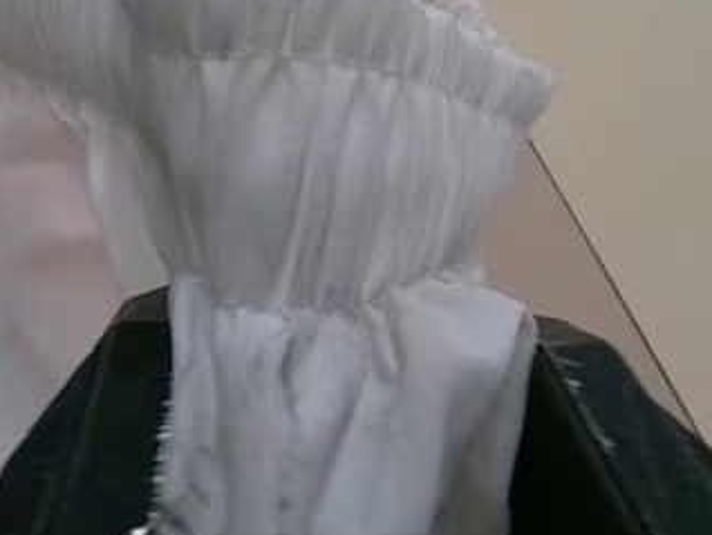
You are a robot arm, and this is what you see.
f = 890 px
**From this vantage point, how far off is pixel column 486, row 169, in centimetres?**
7.3 cm

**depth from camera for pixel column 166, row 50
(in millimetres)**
63 mm

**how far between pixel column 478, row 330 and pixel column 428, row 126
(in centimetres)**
1.6 cm

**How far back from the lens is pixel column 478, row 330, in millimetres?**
67 mm

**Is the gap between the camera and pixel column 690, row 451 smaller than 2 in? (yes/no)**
No

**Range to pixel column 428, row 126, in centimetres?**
6.7 cm

